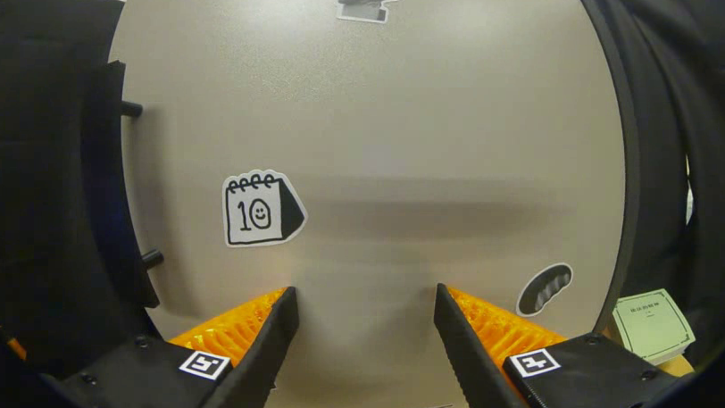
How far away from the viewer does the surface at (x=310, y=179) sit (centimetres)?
14.1 cm
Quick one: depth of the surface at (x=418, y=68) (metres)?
0.134 m
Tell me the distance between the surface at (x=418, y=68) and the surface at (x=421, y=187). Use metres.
0.073 m
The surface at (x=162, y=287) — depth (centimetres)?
14.8 cm
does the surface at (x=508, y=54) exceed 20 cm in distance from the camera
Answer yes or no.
no
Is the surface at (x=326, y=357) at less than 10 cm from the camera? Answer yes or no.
no
